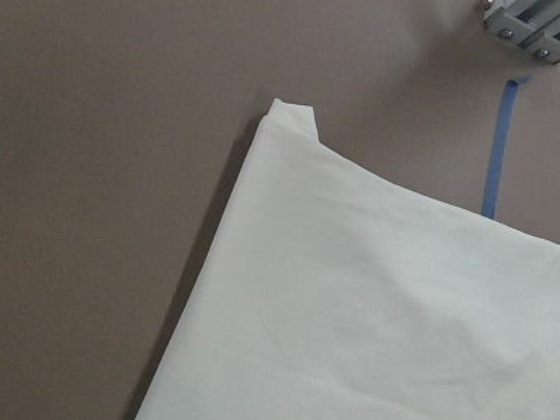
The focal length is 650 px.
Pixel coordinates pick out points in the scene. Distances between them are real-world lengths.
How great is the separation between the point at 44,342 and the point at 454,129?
0.917 ft

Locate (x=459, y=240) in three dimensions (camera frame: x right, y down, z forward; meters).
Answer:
(0.113, 0.019, 0.408)

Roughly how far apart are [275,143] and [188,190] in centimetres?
6.0

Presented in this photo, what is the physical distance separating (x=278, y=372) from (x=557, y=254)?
212mm

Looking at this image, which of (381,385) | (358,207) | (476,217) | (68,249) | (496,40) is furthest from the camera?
(496,40)

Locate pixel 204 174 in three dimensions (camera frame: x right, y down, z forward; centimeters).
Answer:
(-4.2, -2.0, 36.2)

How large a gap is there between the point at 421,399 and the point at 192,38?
24.5 centimetres

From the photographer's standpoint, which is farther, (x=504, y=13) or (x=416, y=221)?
(x=504, y=13)

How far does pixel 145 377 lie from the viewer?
1.065 ft

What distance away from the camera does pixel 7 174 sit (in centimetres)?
32.6

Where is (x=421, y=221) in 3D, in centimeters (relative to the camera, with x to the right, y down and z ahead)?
(8.8, 0.7, 40.3)

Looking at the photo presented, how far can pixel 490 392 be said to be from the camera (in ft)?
1.271

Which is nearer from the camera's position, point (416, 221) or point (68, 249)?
point (68, 249)

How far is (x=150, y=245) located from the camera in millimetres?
341

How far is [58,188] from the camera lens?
333 mm

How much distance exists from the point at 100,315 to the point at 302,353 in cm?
10.7

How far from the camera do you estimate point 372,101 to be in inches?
16.29

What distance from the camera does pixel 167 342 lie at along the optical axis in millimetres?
332

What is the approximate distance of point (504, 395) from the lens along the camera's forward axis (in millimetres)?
390

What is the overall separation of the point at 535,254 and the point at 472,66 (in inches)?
5.37

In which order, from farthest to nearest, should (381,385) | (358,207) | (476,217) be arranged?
(476,217)
(358,207)
(381,385)

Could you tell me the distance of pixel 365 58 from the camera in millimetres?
421

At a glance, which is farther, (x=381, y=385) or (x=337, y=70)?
(x=337, y=70)
